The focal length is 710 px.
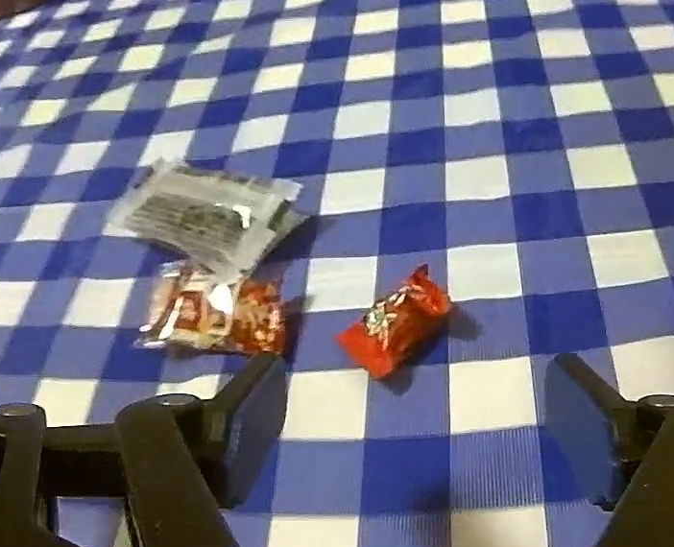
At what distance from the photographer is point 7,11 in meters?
0.584

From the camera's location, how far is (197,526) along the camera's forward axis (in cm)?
6.9

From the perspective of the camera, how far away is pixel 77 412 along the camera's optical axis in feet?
0.858

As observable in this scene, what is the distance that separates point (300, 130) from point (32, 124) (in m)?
0.193

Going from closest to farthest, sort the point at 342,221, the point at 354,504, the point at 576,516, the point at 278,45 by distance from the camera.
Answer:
the point at 576,516 < the point at 354,504 < the point at 342,221 < the point at 278,45

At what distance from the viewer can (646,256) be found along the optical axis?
25.3 cm

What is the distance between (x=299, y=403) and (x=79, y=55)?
0.366 m

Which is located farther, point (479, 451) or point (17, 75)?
point (17, 75)

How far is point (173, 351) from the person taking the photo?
10.81 inches

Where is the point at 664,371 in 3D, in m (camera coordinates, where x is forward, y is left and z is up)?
(0.217, -0.106, -0.034)

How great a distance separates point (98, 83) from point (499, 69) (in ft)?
0.862

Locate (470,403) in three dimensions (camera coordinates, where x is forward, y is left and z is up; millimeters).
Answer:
(229, -43, -43)

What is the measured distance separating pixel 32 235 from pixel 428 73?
227 millimetres

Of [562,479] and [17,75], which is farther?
[17,75]

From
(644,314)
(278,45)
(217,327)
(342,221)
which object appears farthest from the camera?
(278,45)

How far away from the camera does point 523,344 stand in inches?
9.44

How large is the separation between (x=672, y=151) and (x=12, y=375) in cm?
30.2

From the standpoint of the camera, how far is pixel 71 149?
0.399 m

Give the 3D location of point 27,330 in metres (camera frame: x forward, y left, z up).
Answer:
(0.299, 0.138, -0.028)

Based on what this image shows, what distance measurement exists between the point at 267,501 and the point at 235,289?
82 mm

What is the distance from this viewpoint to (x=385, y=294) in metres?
0.270

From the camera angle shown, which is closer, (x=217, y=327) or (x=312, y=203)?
(x=217, y=327)

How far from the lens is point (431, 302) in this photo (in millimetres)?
240
